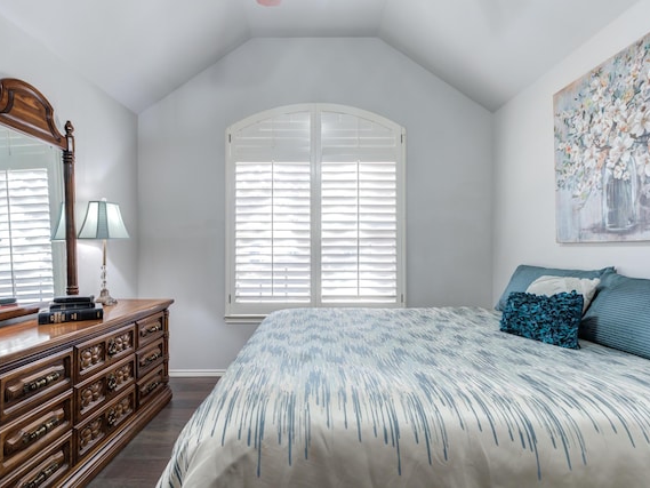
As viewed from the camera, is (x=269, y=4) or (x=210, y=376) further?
(x=210, y=376)

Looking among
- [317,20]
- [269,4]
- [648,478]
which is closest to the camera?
[648,478]

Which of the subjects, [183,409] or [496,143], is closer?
[183,409]

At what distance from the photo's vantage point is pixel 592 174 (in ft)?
7.18

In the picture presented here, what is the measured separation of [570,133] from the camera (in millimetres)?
2379

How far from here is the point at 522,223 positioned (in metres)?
2.95

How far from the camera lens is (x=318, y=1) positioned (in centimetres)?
288

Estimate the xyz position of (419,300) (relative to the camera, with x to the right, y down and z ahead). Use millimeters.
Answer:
(857, 507, 3410)

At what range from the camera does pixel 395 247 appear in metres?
3.37

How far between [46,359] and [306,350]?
3.56 ft

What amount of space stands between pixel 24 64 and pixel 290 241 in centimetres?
211

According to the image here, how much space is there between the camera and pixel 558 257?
252 centimetres

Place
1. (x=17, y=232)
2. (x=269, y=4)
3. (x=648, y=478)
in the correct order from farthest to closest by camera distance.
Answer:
(x=269, y=4)
(x=17, y=232)
(x=648, y=478)

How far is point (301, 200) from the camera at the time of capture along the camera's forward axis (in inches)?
131

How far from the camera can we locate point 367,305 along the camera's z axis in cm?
333

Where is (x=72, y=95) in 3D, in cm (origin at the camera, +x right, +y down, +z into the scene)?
(-167, -98, 244)

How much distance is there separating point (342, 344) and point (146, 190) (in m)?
2.54

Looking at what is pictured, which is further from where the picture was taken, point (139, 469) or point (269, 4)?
point (269, 4)

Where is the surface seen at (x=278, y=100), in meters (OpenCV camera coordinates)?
(-0.43, -1.30, 3.37)

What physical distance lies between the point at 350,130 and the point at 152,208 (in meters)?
1.91

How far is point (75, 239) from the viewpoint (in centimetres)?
235

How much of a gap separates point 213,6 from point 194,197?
59.0 inches

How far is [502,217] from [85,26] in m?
3.32
